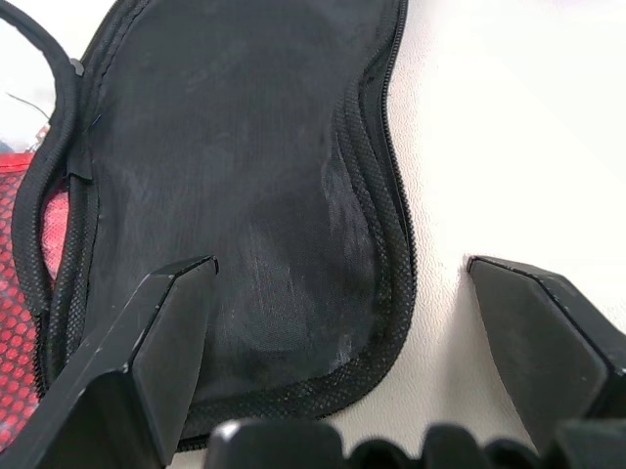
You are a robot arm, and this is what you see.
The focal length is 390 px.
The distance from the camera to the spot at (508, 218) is 4.2 inches.
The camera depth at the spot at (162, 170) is 5.4 inches.
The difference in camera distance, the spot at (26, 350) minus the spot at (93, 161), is -1.5 inches.
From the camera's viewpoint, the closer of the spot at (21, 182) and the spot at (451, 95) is the spot at (451, 95).
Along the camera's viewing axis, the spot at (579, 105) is 4.6 inches out.
